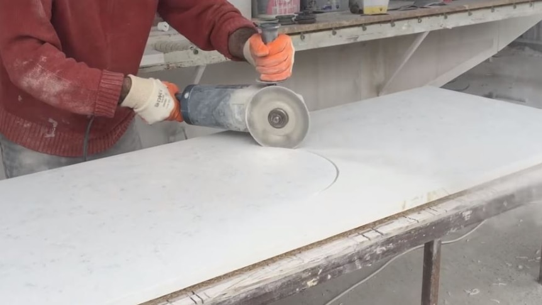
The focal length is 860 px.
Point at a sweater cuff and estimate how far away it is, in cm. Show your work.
Pixel: (109, 94)
Edge pixels: (103, 116), (114, 72)
Apparent span = sqrt((114 - 103)**2 + (116 - 72)**2) = 45 px
Actual span ~ 9.9 cm
Distance = focal length * actual span / apparent span = 860 * 9.9 / 45 = 189.2 cm
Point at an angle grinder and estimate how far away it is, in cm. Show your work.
Pixel: (249, 107)
Edge pixels: (176, 97), (309, 116)
Apparent span = sqrt((309 - 176)**2 + (116 - 97)**2) = 134 px
Actual span ~ 31.6 cm
Distance = focal length * actual span / apparent span = 860 * 31.6 / 134 = 202.8 cm
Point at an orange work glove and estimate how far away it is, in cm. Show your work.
Pixel: (153, 100)
Edge pixels: (130, 89), (182, 115)
Apparent span = sqrt((182 - 130)**2 + (115 - 89)**2) = 58 px
Actual span ~ 13.3 cm
Distance = focal length * actual span / apparent span = 860 * 13.3 / 58 = 197.2 cm
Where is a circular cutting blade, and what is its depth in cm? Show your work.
Pixel: (277, 117)
Edge pixels: (252, 98), (304, 138)
Apparent span = sqrt((304 - 252)**2 + (138 - 98)**2) = 66 px
Actual span ~ 15.5 cm
Distance = focal length * actual span / apparent span = 860 * 15.5 / 66 = 202.0 cm
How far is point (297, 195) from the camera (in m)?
1.773
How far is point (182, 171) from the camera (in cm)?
191.2
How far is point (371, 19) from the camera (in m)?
3.024
